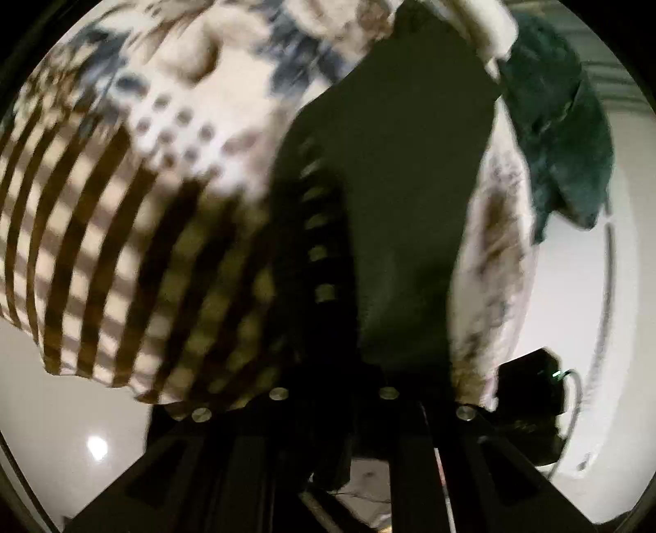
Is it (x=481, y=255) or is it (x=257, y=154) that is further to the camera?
(x=481, y=255)

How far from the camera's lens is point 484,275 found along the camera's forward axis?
363mm

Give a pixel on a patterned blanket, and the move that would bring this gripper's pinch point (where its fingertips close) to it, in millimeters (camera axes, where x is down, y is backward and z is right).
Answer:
(123,226), offset (-66, 23, -122)

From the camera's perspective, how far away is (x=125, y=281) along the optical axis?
0.11 m

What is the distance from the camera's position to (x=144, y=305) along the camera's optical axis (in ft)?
0.40

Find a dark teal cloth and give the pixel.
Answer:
[566, 135]

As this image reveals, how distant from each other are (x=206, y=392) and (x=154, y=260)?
0.10 meters

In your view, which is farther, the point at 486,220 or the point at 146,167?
the point at 486,220

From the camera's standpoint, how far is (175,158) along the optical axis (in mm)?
119

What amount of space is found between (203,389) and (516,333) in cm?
82.7

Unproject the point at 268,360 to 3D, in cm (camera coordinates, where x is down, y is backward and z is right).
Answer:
(5.8, -16.9, -4.5)

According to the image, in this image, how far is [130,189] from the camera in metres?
0.11

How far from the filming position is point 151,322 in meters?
0.12

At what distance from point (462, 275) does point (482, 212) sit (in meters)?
0.11

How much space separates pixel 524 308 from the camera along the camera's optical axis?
2.084ft

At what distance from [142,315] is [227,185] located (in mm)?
97

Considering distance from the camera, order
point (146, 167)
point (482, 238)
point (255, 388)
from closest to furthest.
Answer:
point (146, 167), point (255, 388), point (482, 238)

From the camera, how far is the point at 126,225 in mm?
108

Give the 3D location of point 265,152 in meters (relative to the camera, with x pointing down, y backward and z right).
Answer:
(-0.086, -0.150, -0.045)

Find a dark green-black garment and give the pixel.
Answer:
(410, 205)
